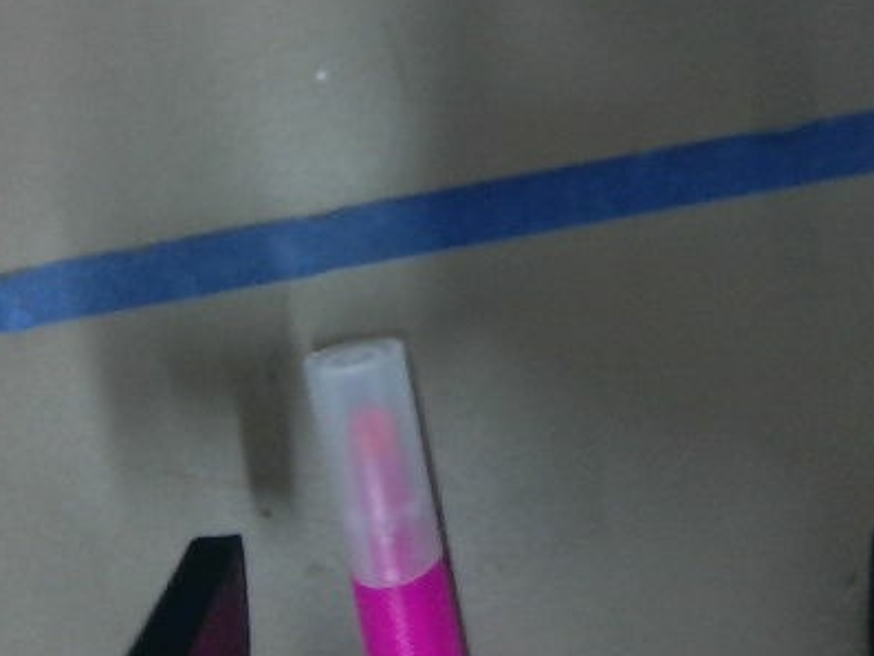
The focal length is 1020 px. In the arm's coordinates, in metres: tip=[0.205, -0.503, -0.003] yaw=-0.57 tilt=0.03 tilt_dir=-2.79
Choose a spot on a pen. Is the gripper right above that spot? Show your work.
Pen: pixel (397, 536)
Going straight down, the gripper lands at: (548, 526)
Gap right in the image ≈ -0.025 m
Gap up in the image ≈ 0.002 m
Image right, in the arm's axes = (cos(yaw), sin(yaw)) = (cos(-0.57), sin(-0.57)) = (0.842, -0.540)
Image up, in the arm's axes = (-sin(yaw), cos(yaw)) = (0.540, 0.842)
Move = gap right × image right + gap up × image up = -0.025 × (0.842, -0.540) + 0.002 × (0.540, 0.842) = (-0.020, 0.015) m
Target = tip + move = (0.205, -0.503) + (-0.020, 0.015) = (0.185, -0.488) m
Length of the move = √((-0.020)² + 0.015²) = 0.025 m
Lined up (within 0.02 m)? 0.025 ≥ 0.02, so no
